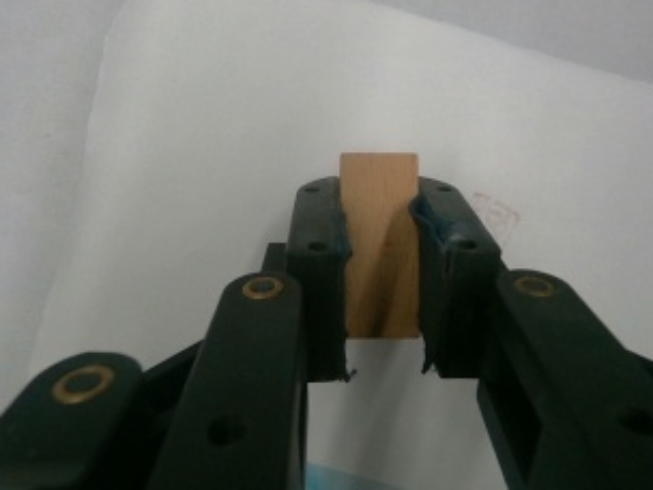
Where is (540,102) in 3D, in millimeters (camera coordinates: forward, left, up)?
(111, -52, 35)

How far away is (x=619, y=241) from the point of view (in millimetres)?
109

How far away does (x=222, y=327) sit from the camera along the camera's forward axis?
6.9 cm

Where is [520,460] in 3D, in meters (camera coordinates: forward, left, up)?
(0.068, -0.029, -0.033)

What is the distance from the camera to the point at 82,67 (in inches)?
4.51

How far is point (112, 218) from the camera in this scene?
11.3 centimetres

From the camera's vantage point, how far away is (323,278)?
81mm

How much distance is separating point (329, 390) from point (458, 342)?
0.125 ft

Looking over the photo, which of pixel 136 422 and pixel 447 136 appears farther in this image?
pixel 447 136

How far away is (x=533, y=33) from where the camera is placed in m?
0.112

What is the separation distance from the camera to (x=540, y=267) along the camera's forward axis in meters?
0.110

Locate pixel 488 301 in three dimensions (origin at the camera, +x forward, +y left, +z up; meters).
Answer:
(0.080, -0.029, -0.010)

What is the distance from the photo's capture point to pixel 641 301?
10.8 centimetres

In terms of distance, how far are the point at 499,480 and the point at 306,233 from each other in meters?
0.075

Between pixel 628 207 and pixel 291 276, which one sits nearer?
pixel 291 276

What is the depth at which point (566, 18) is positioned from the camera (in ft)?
0.368

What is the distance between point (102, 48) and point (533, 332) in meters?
0.114

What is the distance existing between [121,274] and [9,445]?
6.3 centimetres

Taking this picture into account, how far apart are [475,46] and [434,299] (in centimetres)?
6.6

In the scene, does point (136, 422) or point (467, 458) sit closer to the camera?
point (136, 422)
